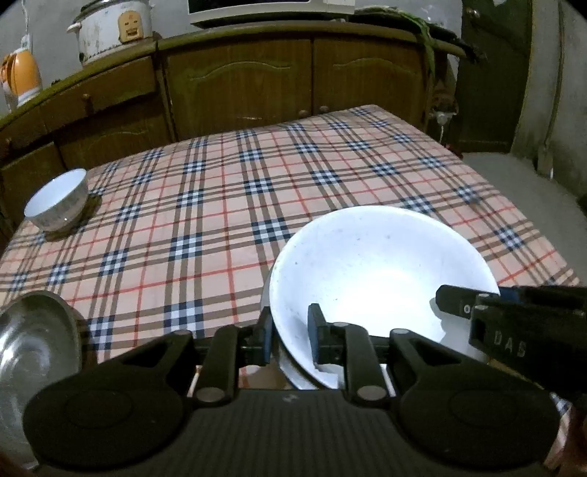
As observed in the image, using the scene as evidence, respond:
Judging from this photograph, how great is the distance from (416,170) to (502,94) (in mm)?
1717

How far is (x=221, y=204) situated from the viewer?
1.148 feet

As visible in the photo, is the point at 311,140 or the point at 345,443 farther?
the point at 311,140

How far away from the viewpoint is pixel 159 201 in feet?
1.20

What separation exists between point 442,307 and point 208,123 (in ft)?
2.25

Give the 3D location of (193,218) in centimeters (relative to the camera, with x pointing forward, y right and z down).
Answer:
(33.3, -12.6, -4.1)

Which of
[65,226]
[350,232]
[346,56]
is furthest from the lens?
[346,56]

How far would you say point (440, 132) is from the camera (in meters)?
0.73

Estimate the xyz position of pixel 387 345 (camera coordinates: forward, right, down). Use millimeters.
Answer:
(96, 36, 36)

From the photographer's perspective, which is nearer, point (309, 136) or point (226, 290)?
point (226, 290)

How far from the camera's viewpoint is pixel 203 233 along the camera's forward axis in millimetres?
311

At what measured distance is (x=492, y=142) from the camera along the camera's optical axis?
4.820ft

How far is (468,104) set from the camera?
1.23 metres

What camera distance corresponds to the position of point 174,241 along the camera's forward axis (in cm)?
30.2

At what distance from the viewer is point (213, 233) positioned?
1.019 feet

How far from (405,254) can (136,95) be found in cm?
69.3

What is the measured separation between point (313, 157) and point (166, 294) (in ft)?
1.03

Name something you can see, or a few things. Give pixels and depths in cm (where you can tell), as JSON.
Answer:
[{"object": "small white bowl", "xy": [57, 199]}, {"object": "plaid-covered table", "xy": [257, 176], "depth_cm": 39.9}, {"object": "steel bowl", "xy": [36, 349]}, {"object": "large white plate", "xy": [378, 271], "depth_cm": 21.0}]
